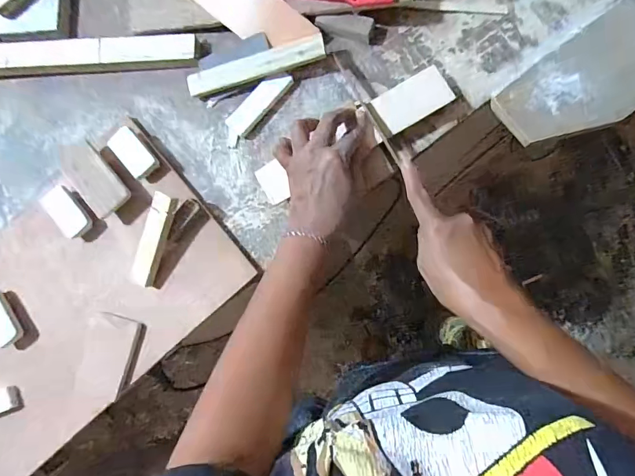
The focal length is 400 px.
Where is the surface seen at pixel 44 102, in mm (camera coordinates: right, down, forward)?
(-330, -165, 481)

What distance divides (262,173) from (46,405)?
1.180ft

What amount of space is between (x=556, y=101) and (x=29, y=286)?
1.995 feet

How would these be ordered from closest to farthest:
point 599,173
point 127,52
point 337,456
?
point 337,456 → point 127,52 → point 599,173

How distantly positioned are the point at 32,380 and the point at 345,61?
1.641 feet

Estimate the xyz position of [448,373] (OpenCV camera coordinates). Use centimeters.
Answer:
(10.5, 10.9, 31.9)

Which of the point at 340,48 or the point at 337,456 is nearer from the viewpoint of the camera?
the point at 337,456

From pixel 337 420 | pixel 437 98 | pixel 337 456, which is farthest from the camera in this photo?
pixel 437 98

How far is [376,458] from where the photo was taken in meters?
0.220

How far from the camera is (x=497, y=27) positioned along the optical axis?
422 millimetres

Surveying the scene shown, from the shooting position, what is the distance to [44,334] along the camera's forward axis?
1.471 feet

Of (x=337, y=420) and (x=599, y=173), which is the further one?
(x=599, y=173)

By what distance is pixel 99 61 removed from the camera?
46.6 cm

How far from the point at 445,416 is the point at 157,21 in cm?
49.3

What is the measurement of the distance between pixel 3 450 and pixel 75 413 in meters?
0.094

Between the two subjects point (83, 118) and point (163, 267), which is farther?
point (83, 118)

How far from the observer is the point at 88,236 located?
45.1cm

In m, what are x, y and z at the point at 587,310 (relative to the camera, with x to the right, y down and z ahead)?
(0.776, 0.209, 1.140)

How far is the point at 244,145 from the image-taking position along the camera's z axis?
1.467ft

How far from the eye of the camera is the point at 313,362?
0.490 metres

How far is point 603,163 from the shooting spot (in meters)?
1.099

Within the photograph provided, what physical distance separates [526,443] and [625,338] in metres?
1.205

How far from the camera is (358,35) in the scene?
1.416 feet
